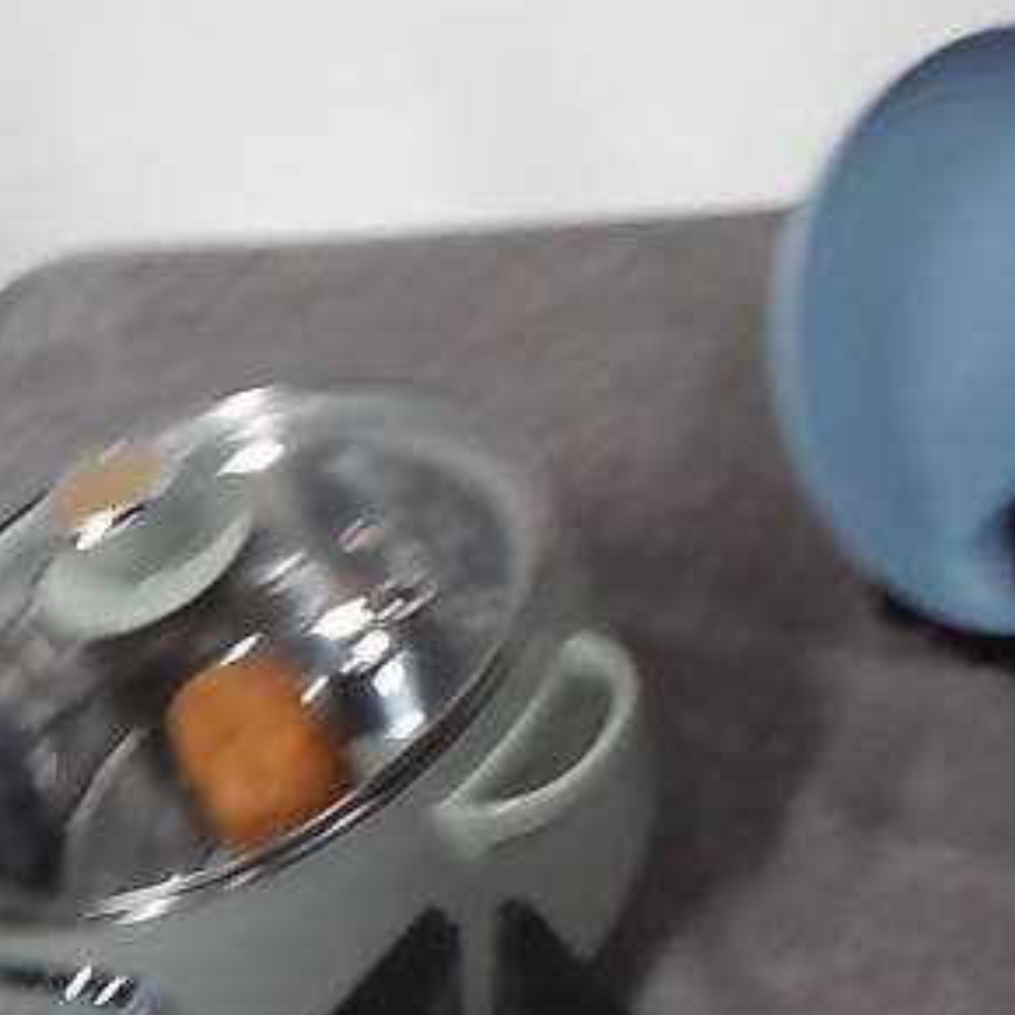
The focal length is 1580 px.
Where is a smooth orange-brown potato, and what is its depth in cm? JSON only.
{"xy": [257, 750], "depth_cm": 51.5}
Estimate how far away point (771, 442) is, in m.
0.697
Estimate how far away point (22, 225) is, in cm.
115.3
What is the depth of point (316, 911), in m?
0.424
